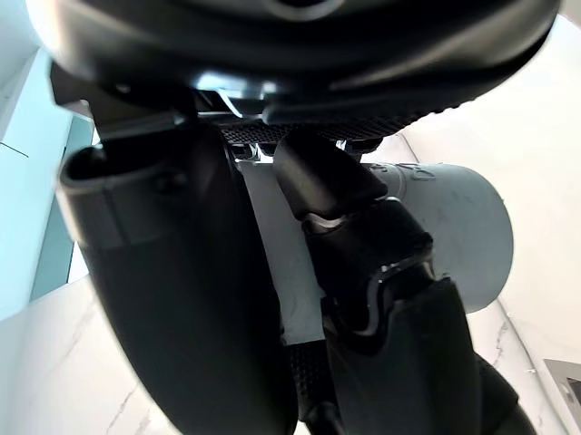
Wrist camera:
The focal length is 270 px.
- Distance, the spot at pixel column 216, row 415 to the cup located at column 458, row 227, in mm?
- roughly 93mm
- How far does the spot at pixel column 360, row 385 lie from the point of view of this shot, in mm?
- Estimated at 63mm.
- Is the cup located at column 458, row 227 nearer than 46mm to the camera or not? Write 1 for yes and 0 for no.
- 0
- How much deeper does the spot at pixel column 412, row 170 sit in the image than the spot at pixel column 300, row 177, in mm?
- Around 32mm, I think.
- Estimate how far from the lens the spot at pixel column 171, row 273 is. [mm]
- 49mm or so.
